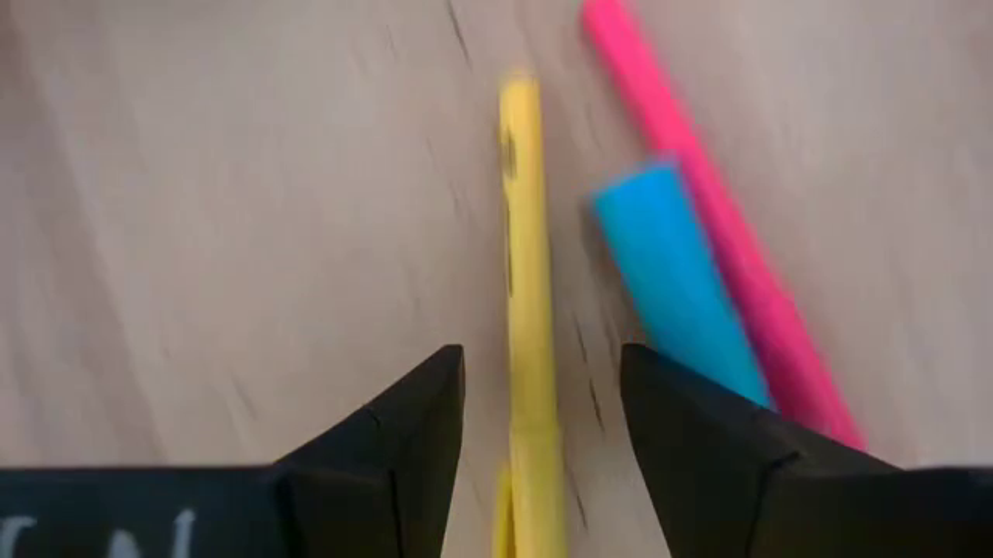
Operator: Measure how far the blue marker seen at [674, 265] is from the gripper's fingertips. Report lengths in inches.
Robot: The gap is 1.4in.
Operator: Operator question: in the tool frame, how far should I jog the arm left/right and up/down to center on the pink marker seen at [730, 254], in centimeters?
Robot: It's 3.9cm right and 2.5cm up in the gripper's frame.
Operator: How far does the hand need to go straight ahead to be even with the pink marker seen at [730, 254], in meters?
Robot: Approximately 0.005m.
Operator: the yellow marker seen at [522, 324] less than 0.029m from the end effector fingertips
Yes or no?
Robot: Yes.
